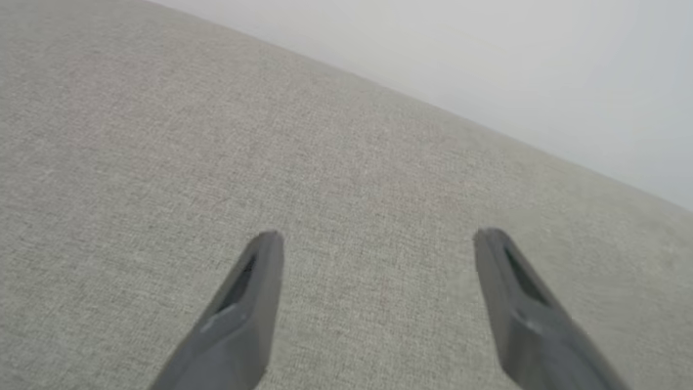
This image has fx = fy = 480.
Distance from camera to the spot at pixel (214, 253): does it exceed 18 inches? Nope
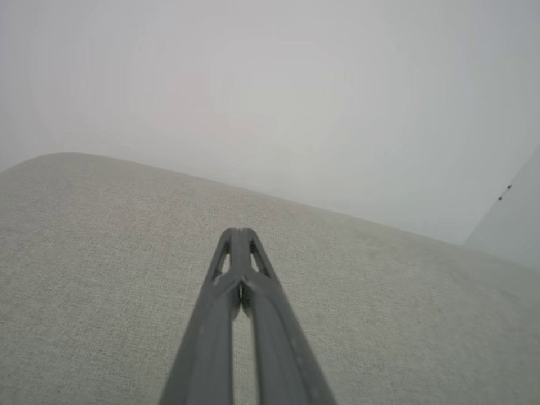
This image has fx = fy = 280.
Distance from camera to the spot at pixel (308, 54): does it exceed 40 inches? Nope
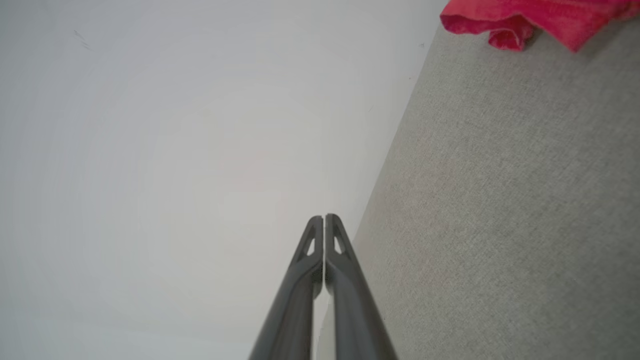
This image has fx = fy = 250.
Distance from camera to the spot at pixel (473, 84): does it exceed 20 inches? Nope
